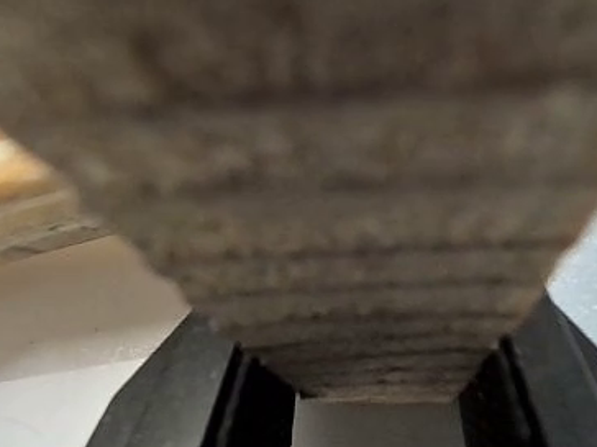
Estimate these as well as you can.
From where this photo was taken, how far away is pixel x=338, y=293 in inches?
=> The camera is 2 in from pixel x=338, y=293.
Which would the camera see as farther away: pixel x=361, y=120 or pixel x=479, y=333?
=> Pixel x=479, y=333.
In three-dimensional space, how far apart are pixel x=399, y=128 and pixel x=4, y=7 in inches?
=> Just about 1 in.
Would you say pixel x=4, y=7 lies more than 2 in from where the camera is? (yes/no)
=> No
